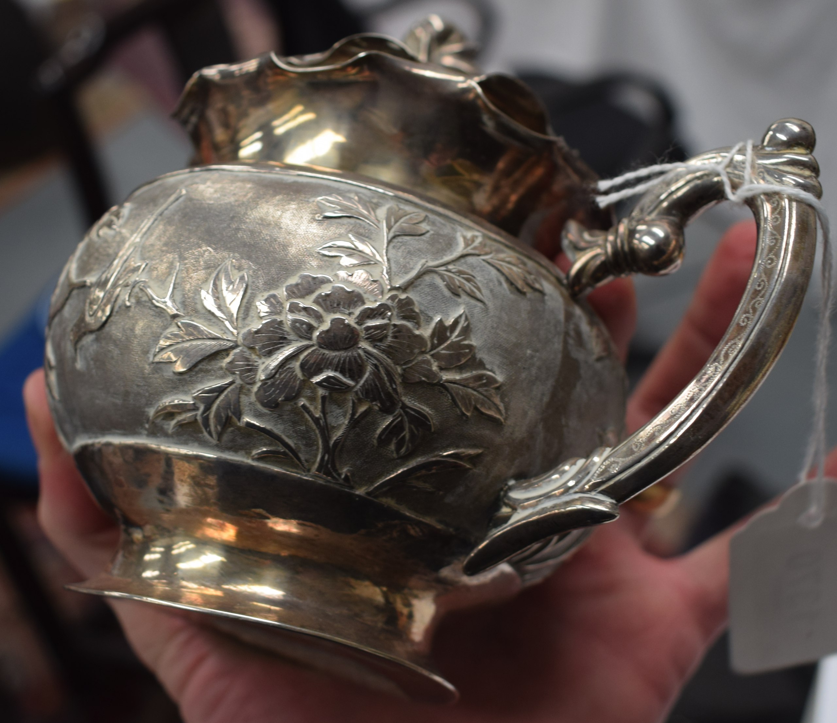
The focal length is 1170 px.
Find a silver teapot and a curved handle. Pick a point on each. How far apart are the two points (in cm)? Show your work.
Silver teapot: pixel (379, 351), depth ~ 19.5 cm
Curved handle: pixel (725, 364), depth ~ 19.0 cm
Difference in the image plane ~ 5.6 cm
Depth difference = 19.5 - 19.0 = 0.5 cm
Total distance = sqrt(difference in the image plane**2 + depth difference**2) = sqrt(5.6**2 + 0.5**2) = 5.6 cm
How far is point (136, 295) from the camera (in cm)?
20.3
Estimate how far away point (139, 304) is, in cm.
20.2
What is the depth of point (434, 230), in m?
0.20
